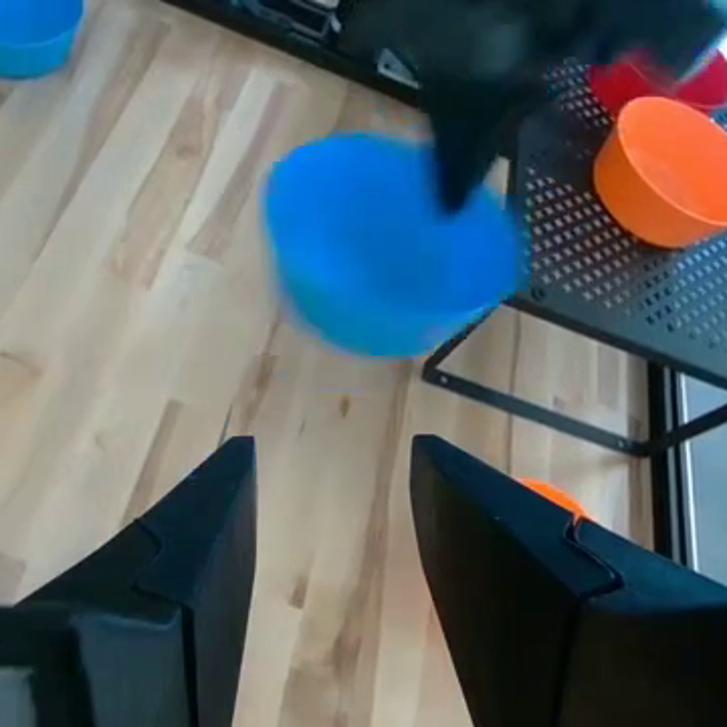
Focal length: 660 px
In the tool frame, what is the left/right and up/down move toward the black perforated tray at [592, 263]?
20.4 centimeters to the right, 4.3 centimeters down
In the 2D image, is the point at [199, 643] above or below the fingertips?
below
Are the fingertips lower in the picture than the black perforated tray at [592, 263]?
yes
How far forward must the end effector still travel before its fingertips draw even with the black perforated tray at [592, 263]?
35.8 centimeters
